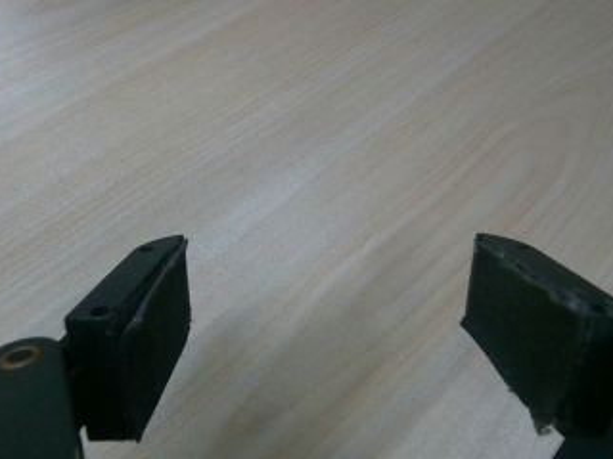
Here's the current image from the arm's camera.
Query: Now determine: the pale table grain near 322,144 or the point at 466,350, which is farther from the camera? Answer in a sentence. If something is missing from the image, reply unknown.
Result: The more distant is the pale table grain near 322,144.
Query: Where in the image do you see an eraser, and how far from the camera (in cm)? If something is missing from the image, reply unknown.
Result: unknown
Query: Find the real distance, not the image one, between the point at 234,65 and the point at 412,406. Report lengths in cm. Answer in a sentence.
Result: The distance is about 14.0 centimetres.
